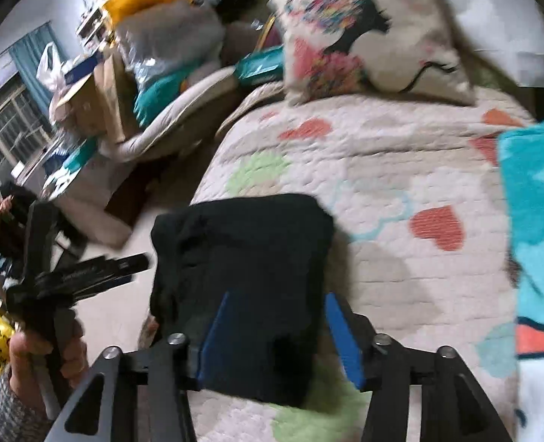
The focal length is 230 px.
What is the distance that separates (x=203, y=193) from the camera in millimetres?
388

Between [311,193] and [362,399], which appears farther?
[311,193]

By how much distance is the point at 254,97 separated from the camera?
51.3 centimetres

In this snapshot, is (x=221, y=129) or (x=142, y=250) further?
(x=142, y=250)

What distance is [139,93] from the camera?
0.560m

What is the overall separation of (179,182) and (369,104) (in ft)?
3.550

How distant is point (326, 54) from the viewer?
1.119 ft

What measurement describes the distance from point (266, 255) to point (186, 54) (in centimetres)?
74.6

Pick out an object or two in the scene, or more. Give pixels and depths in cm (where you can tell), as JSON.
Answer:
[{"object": "quilt", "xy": [413, 155], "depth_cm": 26.2}, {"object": "pillow", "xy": [375, 38]}]

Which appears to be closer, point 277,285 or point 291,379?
point 291,379

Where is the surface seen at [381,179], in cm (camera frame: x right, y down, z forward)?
(13.6, -5.3, 26.2)

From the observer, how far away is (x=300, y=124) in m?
0.391

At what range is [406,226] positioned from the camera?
8.48 inches

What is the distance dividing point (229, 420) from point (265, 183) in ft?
0.970

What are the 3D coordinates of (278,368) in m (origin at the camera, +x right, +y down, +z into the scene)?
(0.004, 0.093, 0.126)

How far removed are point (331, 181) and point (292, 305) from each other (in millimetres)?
184

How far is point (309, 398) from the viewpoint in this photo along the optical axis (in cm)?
14.7

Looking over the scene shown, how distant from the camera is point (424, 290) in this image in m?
0.170
